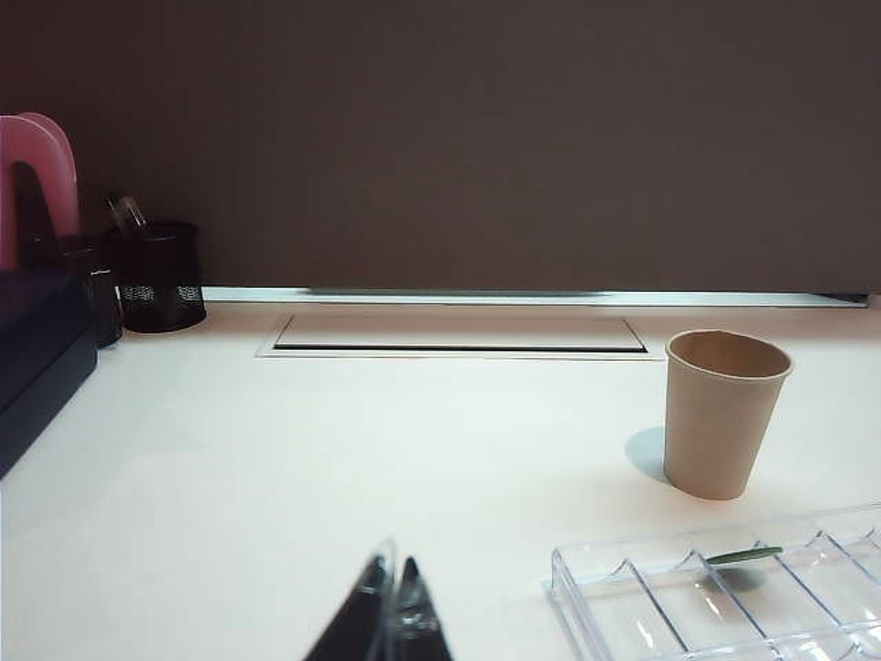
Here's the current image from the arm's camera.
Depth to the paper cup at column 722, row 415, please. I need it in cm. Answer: I'd say 37.0 centimeters.
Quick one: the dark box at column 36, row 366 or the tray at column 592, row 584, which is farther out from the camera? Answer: That would be the dark box.
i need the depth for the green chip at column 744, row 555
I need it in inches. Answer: It's about 12.5 inches away.
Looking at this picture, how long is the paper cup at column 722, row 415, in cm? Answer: It's about 11.0 centimeters long.
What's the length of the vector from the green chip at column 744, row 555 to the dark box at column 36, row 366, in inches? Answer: Roughly 18.6 inches.
